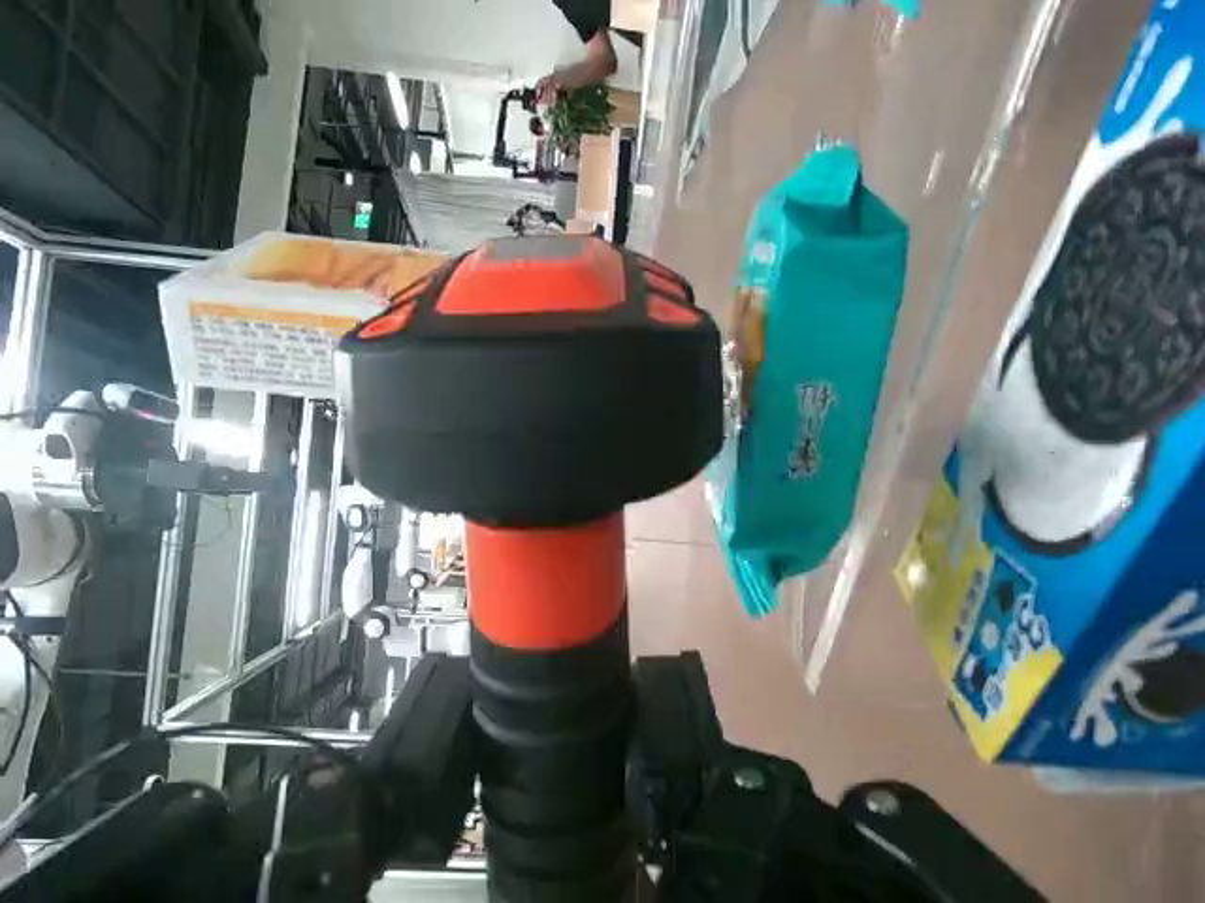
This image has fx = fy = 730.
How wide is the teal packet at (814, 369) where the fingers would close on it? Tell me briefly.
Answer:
Probably around 37 millimeters.
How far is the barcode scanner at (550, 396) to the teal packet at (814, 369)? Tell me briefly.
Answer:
About 112 millimeters, straight-line.
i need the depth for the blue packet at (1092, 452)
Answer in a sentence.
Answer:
I'd estimate 126 millimeters.
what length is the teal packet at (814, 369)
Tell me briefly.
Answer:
close to 121 millimeters
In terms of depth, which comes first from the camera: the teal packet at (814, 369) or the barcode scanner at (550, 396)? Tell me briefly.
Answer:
The barcode scanner, it seems.
